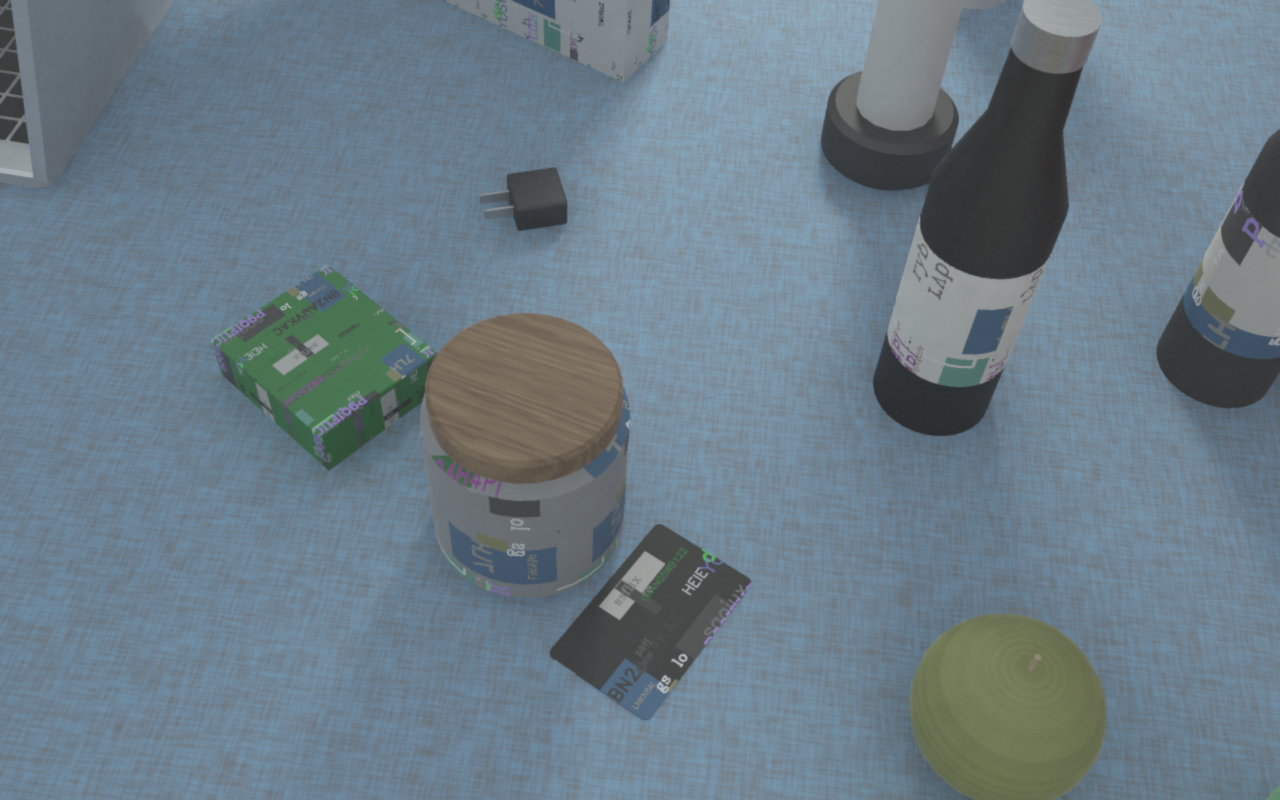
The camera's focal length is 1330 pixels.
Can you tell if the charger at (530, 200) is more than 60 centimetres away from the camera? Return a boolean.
true
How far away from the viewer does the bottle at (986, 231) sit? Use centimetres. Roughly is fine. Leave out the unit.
56
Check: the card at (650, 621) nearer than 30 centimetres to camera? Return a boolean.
false
